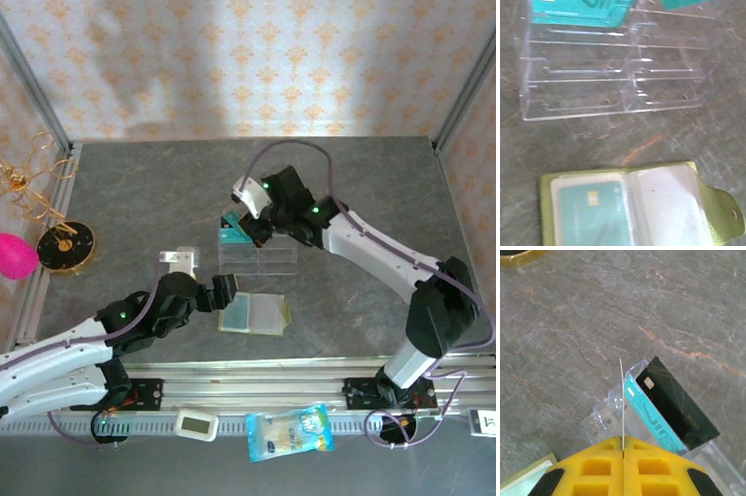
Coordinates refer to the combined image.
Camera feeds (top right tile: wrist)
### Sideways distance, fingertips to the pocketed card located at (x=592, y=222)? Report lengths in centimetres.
1.9 left

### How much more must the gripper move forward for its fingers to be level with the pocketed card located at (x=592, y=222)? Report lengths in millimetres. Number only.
85

